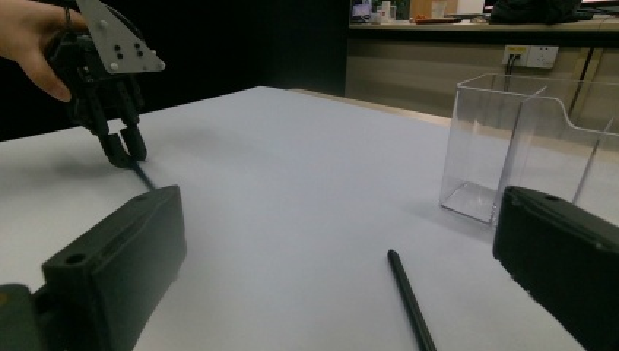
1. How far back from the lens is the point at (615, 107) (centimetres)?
Roughly 21 centimetres.
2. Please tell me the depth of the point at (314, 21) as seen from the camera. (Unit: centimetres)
125 centimetres.
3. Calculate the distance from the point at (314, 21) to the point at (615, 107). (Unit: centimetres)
Roughly 120 centimetres in a straight line.
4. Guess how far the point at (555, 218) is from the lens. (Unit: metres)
0.07 metres from the camera.
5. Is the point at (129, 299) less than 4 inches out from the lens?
Yes
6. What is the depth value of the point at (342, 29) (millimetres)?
That's 1384 millimetres.
